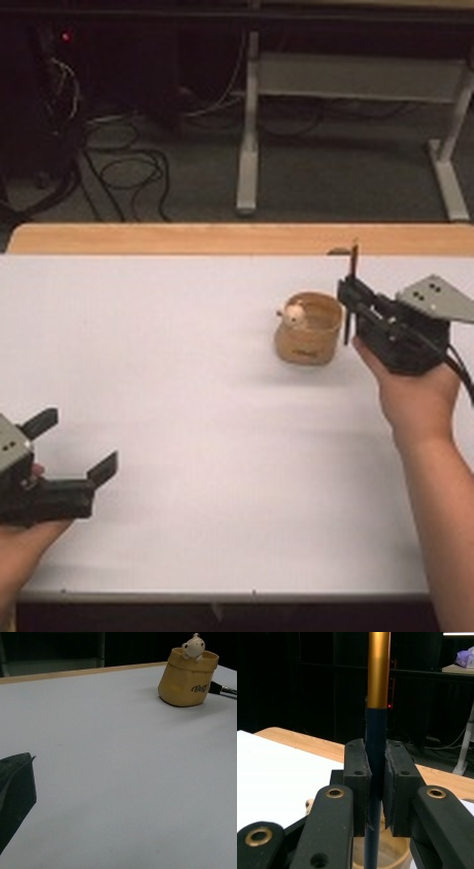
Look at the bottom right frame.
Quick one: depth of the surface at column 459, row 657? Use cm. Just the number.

110.1

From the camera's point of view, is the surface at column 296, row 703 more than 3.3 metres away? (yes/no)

no

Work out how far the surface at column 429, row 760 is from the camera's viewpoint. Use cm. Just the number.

182.9

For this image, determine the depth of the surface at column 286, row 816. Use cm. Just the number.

30.0

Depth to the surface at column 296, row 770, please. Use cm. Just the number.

40.1

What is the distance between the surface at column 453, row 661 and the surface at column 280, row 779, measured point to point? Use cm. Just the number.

141.7

